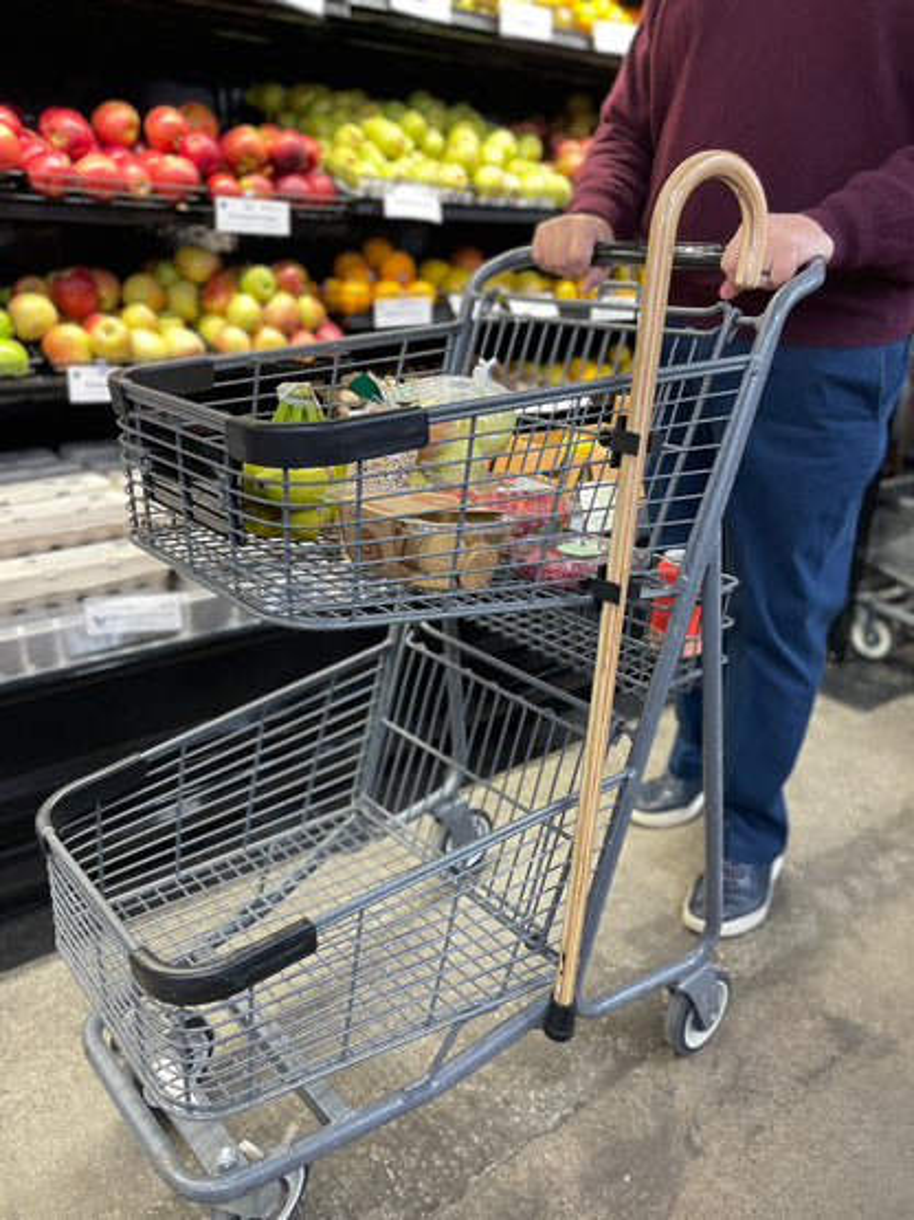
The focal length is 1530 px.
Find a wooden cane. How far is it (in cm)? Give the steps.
Location: (629, 519)
Edges: (550, 1034), (715, 150)
Apparent size = sqrt((715 - 550)^2 + (1034 - 150)^2) = 899 px
Physical size: about 86.2 cm
Distance = focal length * physical size / apparent size = 1530 * 86.2 / 899 = 146.7 cm
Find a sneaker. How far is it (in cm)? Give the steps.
Location: (737, 897)
Edges: (686, 924), (783, 864)
Apparent size = sqrt((783 - 686)^2 + (924 - 864)^2) = 114 px
Physical size: about 15.8 cm
Distance = focal length * physical size / apparent size = 1530 * 15.8 / 114 = 212.1 cm
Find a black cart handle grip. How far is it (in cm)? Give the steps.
Location: (223, 968)
Edges: (143, 988), (315, 946)
Apparent size = sqrt((315 - 143)^2 + (988 - 946)^2) = 177 px
Physical size: about 16.0 cm
Distance = focal length * physical size / apparent size = 1530 * 16.0 / 177 = 138.3 cm
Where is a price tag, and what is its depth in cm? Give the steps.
Location: (132, 614)
Edges: (86, 618), (181, 612)
Apparent size = sqrt((181 - 86)^2 + (618 - 612)^2) = 95 px
Physical size: about 13.4 cm
Distance = focal length * physical size / apparent size = 1530 * 13.4 / 95 = 215.8 cm
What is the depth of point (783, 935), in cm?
214.9
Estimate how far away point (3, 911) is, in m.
2.067
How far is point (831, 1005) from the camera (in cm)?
200.6
